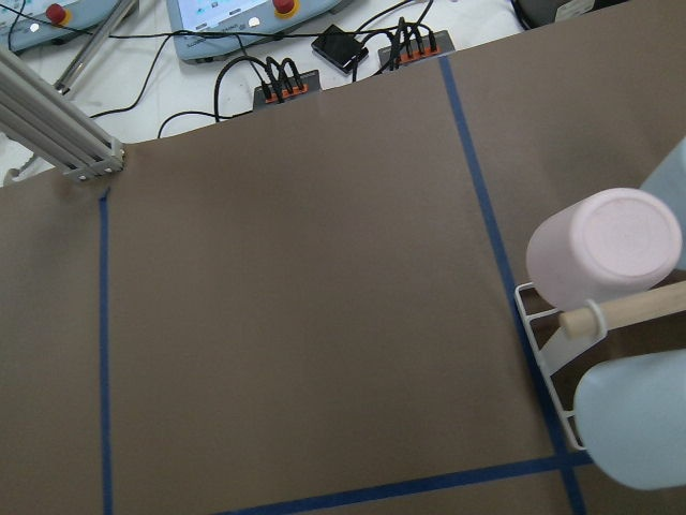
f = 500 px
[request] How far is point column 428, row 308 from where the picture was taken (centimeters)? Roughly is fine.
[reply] about 44cm
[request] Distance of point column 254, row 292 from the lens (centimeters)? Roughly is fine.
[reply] about 48cm
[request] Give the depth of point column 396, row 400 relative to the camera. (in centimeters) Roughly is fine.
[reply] about 42cm
